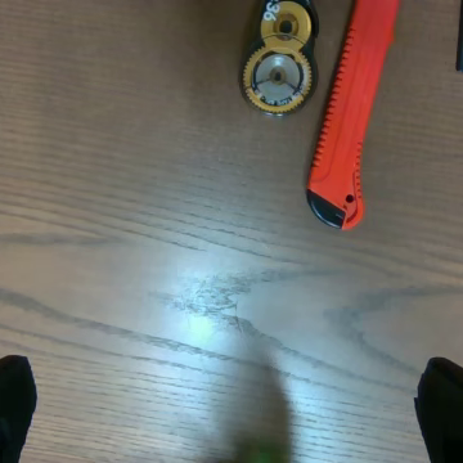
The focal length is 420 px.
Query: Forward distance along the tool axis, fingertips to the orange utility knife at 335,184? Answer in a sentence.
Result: In the pointing direction, the distance still to close between the jaws and the orange utility knife at 335,184 is 17.1 cm.
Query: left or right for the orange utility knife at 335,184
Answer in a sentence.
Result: To reach the orange utility knife at 335,184, the hand has to go right.
